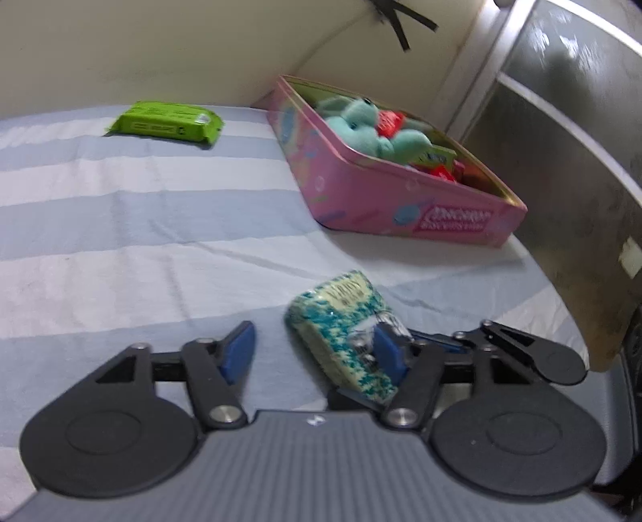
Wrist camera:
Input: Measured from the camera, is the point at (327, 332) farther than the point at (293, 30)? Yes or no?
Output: no
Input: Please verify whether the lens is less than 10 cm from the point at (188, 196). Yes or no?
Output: no
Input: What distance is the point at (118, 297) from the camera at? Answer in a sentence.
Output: The point at (118, 297) appears at a camera distance of 14.7 cm.
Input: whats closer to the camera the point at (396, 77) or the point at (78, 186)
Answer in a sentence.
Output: Between the point at (396, 77) and the point at (78, 186), the one that comes first in depth is the point at (78, 186).
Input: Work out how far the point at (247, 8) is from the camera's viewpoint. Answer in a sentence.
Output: The estimated depth of the point at (247, 8) from the camera is 30.9 cm.
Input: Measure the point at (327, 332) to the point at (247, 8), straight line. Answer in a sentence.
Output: Between the point at (327, 332) and the point at (247, 8), the distance is 44.0 cm.
